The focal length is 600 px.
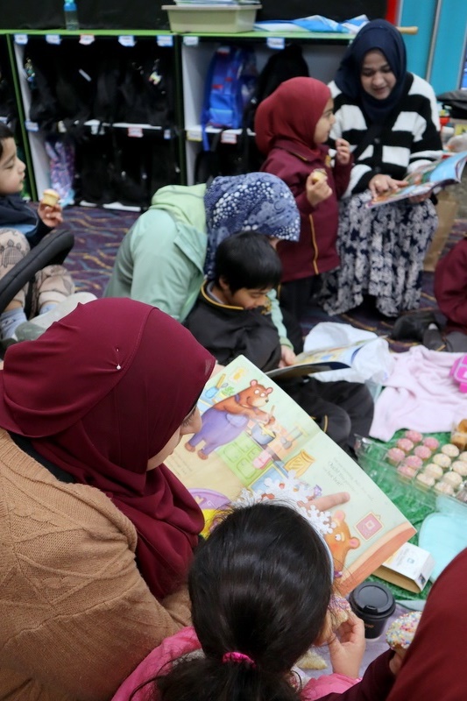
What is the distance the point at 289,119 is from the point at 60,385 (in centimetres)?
214

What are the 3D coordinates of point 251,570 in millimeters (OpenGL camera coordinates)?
(23, -275, -747)

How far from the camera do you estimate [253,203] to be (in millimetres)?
2012

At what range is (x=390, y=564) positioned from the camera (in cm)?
147

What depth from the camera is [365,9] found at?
3723 millimetres

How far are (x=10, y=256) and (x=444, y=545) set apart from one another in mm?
1480

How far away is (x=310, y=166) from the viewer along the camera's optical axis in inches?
106

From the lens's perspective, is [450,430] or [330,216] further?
[330,216]

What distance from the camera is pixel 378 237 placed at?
2949 millimetres

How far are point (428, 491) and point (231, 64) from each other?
322cm

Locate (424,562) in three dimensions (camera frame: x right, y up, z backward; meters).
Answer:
(0.48, -0.53, -1.48)

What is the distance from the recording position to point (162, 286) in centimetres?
187

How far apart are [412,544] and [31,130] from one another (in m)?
4.27

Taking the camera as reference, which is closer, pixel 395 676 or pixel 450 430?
pixel 395 676

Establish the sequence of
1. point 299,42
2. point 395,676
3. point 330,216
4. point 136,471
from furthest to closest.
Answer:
point 299,42 → point 330,216 → point 136,471 → point 395,676

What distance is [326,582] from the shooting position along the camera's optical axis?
0.80 m

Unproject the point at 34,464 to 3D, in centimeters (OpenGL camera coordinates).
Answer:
(-29, -16, -86)

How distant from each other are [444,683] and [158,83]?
14.0 feet

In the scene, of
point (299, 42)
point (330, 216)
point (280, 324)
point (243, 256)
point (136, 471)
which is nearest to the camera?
point (136, 471)

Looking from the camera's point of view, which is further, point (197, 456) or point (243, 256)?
point (243, 256)

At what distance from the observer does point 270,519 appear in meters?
0.82

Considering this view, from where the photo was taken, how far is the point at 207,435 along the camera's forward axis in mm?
1462

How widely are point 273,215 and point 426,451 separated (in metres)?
0.94
